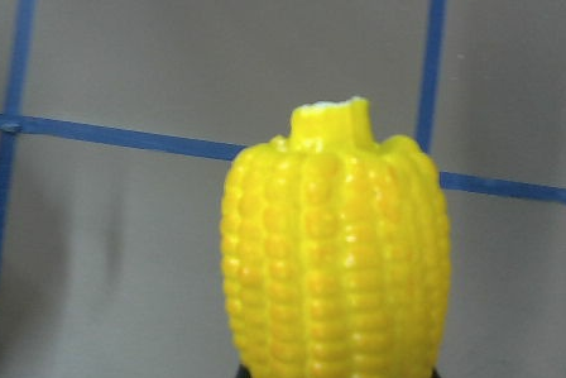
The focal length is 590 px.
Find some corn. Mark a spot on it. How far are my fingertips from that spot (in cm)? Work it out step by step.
Where the fingertips would meet: at (331, 375), depth ~ 16.0 cm
Corn: at (334, 221), depth ~ 11.8 cm
Forward = object depth - fingertip depth = 11.8 - 16.0 = -4.2 cm
Right of the fingertips ~ -0.3 cm
Down from the fingertips ~ -4.6 cm
Distance = sqrt(forward**2 + right**2 + down**2) = sqrt((-4.2)**2 + (-0.3)**2 + (-4.6)**2) = 6.2 cm
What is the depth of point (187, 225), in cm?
34.6
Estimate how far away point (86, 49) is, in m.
0.344
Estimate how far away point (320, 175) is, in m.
0.120
